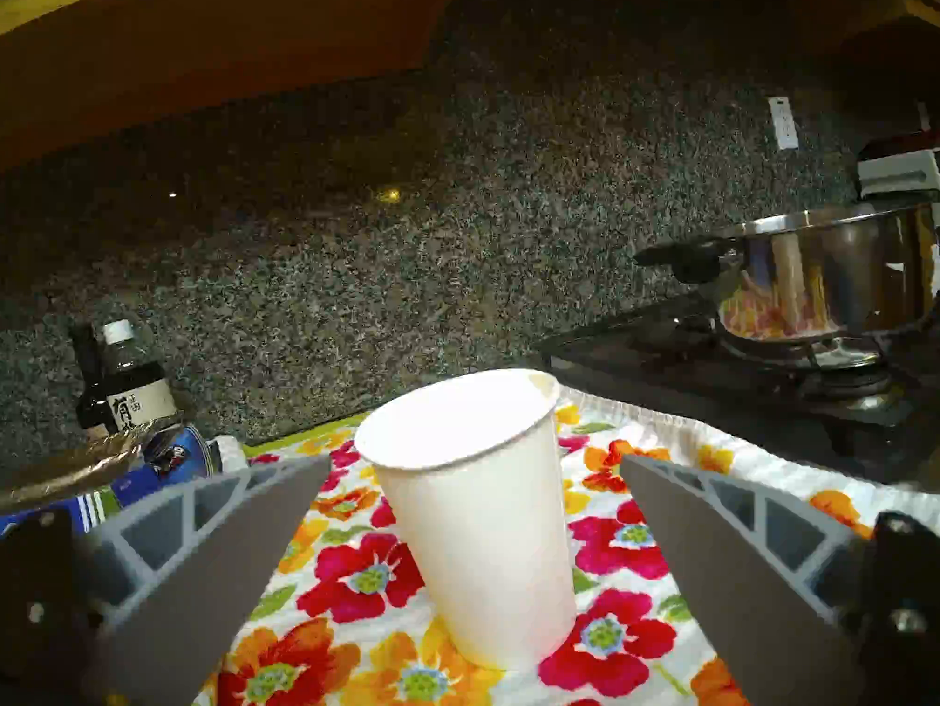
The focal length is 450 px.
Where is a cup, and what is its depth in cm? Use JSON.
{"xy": [474, 512], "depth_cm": 14.8}
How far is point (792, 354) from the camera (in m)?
0.315
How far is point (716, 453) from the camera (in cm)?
25.9
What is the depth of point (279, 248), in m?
0.594
